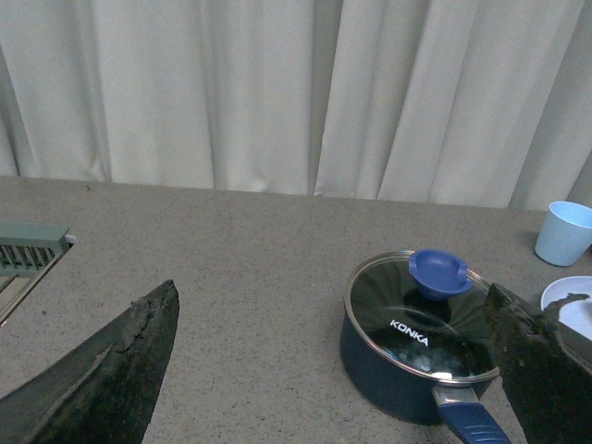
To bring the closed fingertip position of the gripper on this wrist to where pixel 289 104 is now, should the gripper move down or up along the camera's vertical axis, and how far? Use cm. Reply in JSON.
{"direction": "up", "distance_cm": 22.6}

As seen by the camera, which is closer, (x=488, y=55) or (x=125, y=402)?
(x=125, y=402)

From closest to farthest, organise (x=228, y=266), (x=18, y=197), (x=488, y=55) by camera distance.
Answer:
(x=228, y=266) → (x=488, y=55) → (x=18, y=197)

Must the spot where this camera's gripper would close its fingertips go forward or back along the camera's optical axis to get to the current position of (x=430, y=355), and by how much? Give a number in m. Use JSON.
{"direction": "forward", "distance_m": 0.224}

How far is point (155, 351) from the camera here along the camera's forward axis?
8.5 cm

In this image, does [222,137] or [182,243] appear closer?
[182,243]

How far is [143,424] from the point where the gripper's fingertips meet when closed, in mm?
55

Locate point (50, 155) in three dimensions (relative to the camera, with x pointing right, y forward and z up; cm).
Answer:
(-46.9, 69.9, 13.8)

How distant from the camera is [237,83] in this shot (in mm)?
619

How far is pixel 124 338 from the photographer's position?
0.075 m

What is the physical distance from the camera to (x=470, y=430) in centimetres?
27.2

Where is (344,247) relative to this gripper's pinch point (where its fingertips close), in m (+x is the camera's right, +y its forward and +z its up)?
(0.068, 0.490, -0.013)

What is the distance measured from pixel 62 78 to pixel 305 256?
0.513m

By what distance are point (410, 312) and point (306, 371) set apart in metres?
0.129

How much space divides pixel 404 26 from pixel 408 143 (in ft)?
0.611

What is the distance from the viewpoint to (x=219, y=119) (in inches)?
26.05

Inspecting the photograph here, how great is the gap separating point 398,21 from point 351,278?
0.415 meters

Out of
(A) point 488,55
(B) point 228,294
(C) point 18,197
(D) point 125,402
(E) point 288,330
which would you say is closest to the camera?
(D) point 125,402

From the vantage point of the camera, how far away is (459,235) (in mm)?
646

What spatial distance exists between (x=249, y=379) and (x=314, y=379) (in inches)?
2.74

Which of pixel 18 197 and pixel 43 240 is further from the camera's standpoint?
pixel 18 197

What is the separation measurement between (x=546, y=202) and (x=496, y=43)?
342 millimetres

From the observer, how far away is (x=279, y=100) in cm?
62.1

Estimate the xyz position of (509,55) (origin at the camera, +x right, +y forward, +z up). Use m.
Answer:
(0.339, 0.579, 0.273)

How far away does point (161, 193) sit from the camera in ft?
2.303

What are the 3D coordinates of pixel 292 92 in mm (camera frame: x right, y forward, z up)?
(-5, 612, 224)

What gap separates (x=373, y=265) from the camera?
428 mm
